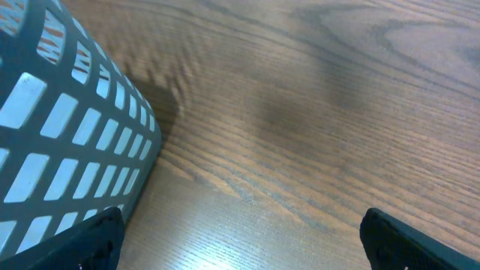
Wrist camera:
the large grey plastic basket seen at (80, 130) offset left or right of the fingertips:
10 centimeters to the left
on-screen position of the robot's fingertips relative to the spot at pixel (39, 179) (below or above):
below
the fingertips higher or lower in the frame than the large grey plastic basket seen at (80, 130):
lower
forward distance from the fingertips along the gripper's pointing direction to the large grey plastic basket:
7 centimeters
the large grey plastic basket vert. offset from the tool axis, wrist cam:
1 centimeter up
